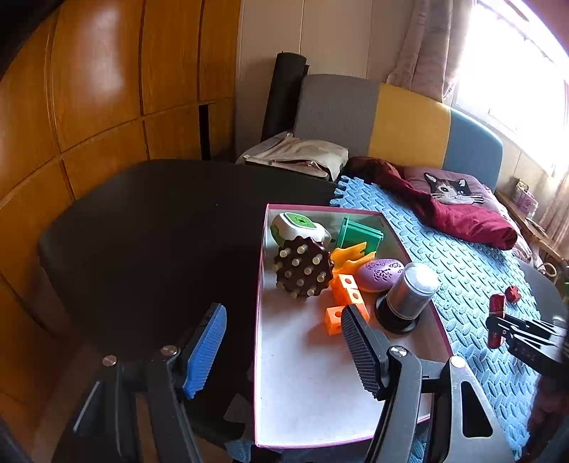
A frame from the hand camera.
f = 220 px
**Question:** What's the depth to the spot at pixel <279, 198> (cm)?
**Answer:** 43.4cm.

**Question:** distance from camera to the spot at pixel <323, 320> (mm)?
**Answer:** 215mm.

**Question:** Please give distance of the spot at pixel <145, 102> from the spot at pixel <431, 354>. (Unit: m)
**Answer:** 1.099m.

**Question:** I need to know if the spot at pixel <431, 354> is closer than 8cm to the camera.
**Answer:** No.

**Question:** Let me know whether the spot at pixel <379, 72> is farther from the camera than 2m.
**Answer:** No.

